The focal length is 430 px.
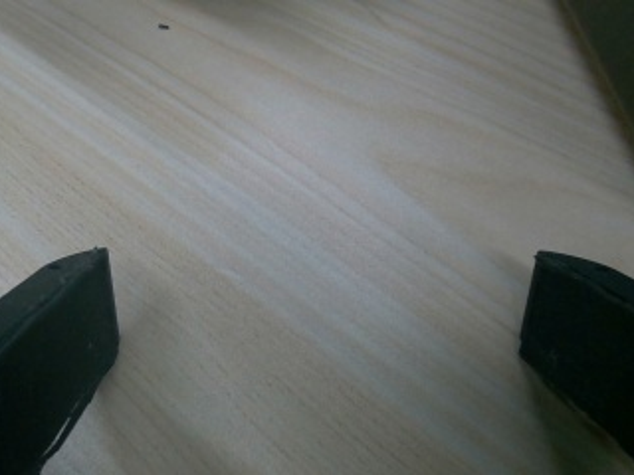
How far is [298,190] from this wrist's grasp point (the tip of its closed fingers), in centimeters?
1.9

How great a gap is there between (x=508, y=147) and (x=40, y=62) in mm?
146

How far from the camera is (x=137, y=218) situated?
10.8cm

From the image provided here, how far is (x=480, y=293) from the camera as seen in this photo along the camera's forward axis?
0.106m

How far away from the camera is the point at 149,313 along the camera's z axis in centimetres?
9.7

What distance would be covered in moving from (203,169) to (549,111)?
104 millimetres

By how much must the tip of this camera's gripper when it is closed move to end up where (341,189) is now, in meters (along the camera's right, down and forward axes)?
(0.007, -0.019, 0.003)

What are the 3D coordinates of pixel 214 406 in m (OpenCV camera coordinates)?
(-0.022, 0.036, 0.089)

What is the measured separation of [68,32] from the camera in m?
0.137

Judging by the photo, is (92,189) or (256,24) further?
(256,24)

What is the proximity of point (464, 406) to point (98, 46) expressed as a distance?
5.86 inches

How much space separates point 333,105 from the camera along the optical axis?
13.0cm

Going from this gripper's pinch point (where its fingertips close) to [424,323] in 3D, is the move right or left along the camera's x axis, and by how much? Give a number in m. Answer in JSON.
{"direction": "right", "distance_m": 0.025}

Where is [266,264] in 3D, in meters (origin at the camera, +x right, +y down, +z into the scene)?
(-0.012, 0.007, 0.105)

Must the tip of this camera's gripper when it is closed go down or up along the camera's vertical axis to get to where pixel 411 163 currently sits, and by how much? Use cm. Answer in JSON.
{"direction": "up", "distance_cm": 2.7}

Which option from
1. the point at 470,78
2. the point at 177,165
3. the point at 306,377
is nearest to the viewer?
the point at 306,377

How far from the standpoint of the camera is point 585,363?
0.247 ft

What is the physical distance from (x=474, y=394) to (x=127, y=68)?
0.437 feet

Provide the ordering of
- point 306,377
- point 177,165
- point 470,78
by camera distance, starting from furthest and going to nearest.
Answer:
point 470,78
point 177,165
point 306,377

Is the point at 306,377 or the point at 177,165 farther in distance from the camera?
the point at 177,165

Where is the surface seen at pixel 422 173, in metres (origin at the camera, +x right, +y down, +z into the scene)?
(0.029, -0.018, 0.120)

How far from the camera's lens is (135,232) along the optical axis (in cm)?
10.6

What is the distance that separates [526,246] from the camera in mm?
112

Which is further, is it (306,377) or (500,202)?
(500,202)

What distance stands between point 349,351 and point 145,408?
0.045m

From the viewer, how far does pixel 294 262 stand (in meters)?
0.106
